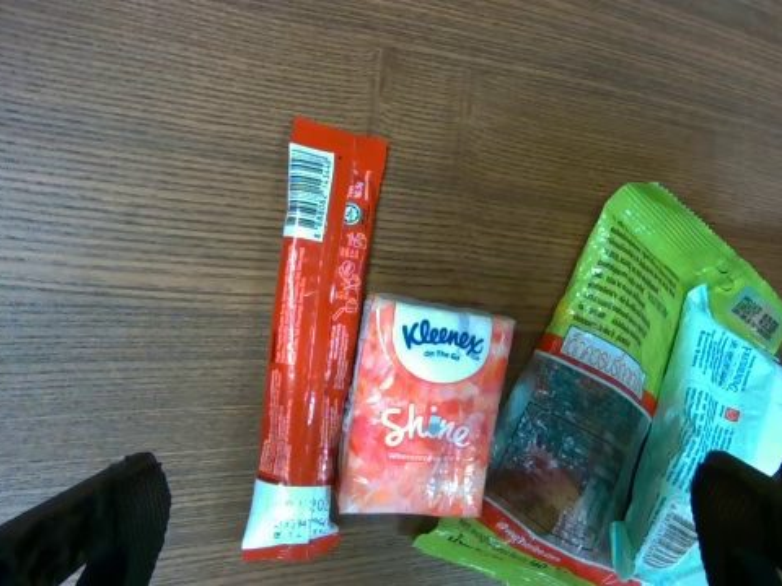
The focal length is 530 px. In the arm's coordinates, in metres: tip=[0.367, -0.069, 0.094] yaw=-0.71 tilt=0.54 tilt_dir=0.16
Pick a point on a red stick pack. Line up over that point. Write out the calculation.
Red stick pack: at (336, 171)
Going straight down, the gripper lands at: (333, 377)
Offset right in the picture: about 0.003 m
Offset up in the picture: about 0.072 m
Picture right, in the arm's axes = (cos(yaw), sin(yaw)) = (cos(-0.71), sin(-0.71)) = (0.758, -0.652)
Picture up, in the arm's axes = (-sin(yaw), cos(yaw)) = (0.652, 0.758)
Move = offset right * picture right + offset up * picture up = 0.003 * (0.758, -0.652) + 0.072 * (0.652, 0.758) = (0.049, 0.053) m
Target = tip + move = (0.367, -0.069) + (0.049, 0.053) = (0.416, -0.016) m
Distance to move = sqrt(0.049^2 + 0.053^2) = 0.072 m
Lined up already (within 0.02 m)? 0.072 >= 0.02, so no
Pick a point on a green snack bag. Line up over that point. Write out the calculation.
Green snack bag: at (574, 417)
Going straight down, the gripper lands at: (333, 377)
Offset right in the picture: about 0.092 m
Offset up in the picture: about -0.020 m
Picture right, in the arm's axes = (cos(yaw), sin(yaw)) = (cos(-0.71), sin(-0.71)) = (0.758, -0.652)
Picture up, in the arm's axes = (-sin(yaw), cos(yaw)) = (0.652, 0.758)
Move = offset right * picture right + offset up * picture up = 0.092 * (0.758, -0.652) + (-0.020) * (0.652, 0.758) = (0.057, -0.075) m
Target = tip + move = (0.367, -0.069) + (0.057, -0.075) = (0.424, -0.144) m
Distance to move = sqrt(0.057^2 + (-0.075)^2) = 0.094 m
Lined up already (within 0.02 m)? 0.094 >= 0.02, so no
